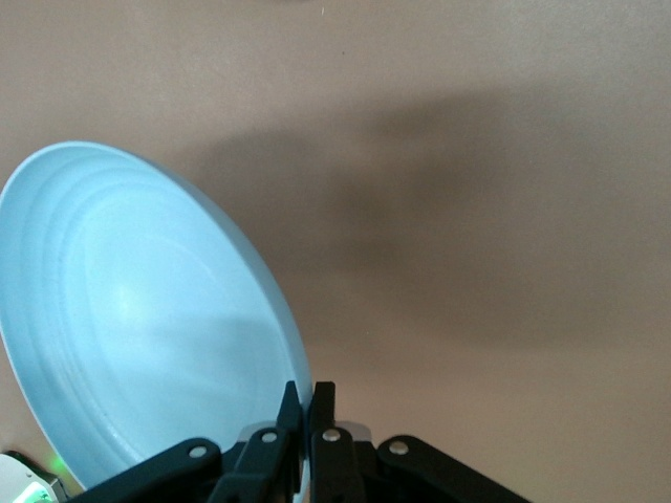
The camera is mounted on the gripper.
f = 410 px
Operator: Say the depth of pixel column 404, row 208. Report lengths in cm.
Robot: 32.7
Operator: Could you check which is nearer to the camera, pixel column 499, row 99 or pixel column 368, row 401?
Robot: pixel column 499, row 99
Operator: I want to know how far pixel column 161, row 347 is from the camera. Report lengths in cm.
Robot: 19.7
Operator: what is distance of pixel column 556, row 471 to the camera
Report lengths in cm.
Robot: 38.8
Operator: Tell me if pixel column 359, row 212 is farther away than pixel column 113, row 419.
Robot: Yep
